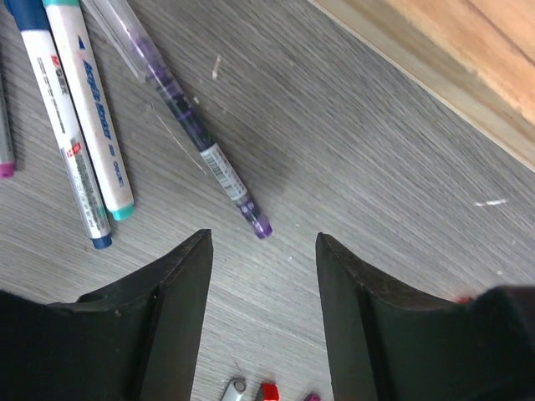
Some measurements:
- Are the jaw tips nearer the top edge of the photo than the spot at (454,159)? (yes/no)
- no
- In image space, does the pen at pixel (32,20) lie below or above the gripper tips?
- above
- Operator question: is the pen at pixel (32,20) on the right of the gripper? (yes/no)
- no
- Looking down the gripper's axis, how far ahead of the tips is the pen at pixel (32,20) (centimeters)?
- ~5 centimetres
